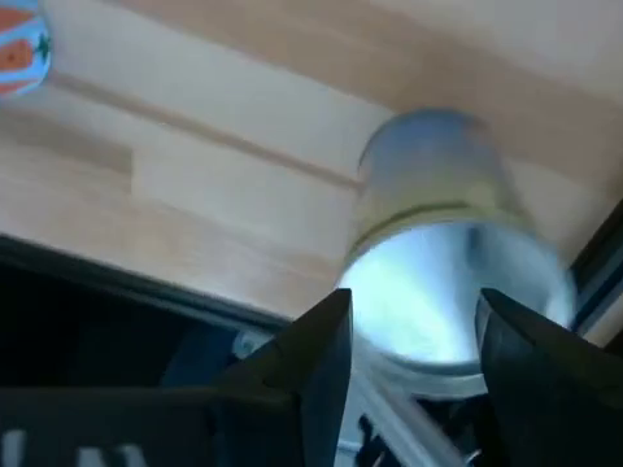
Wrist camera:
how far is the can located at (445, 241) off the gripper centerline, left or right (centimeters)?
Probably 0.9 centimeters right.

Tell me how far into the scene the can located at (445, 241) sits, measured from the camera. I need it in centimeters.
Estimated at 11.6 centimeters.

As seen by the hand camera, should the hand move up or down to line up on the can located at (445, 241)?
That's a move up.

